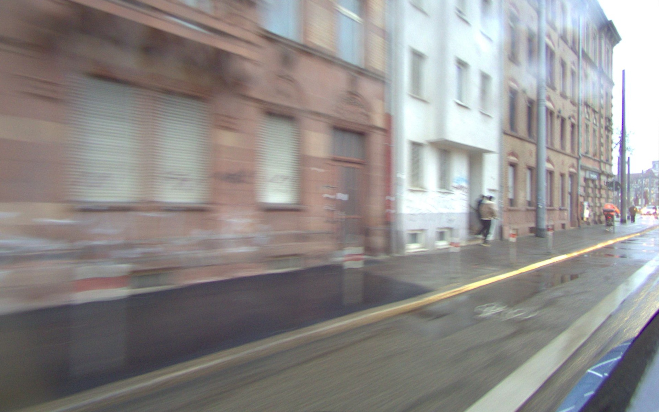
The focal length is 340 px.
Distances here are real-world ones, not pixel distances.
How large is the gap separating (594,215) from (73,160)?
31.0 meters

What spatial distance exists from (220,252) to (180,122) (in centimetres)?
242

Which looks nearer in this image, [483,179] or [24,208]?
[24,208]

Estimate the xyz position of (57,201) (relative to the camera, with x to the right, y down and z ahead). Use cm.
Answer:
(-384, -1, 489)

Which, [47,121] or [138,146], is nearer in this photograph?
[47,121]

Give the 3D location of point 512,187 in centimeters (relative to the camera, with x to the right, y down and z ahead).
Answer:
(867, -65, 1576)

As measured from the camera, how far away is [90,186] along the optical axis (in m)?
5.34

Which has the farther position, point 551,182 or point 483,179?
point 551,182

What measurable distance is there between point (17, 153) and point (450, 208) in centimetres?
1125

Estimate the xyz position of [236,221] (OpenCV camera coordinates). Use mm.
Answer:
(-1740, 362, 6677)

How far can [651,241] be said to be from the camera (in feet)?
48.8

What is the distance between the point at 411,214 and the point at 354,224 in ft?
7.06

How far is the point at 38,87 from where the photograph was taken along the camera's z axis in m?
4.66

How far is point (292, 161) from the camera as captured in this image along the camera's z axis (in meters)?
7.86

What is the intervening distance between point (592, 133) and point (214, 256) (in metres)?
28.7

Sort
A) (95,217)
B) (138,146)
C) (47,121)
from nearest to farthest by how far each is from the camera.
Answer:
(47,121), (95,217), (138,146)

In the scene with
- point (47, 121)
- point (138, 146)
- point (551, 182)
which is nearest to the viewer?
point (47, 121)

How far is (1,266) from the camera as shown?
445 cm

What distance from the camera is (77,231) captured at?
5057 mm

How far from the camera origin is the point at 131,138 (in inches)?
225

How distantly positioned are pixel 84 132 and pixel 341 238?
5.93 m

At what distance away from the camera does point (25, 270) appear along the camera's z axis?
15.1 feet

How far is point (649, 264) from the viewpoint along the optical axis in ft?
29.9
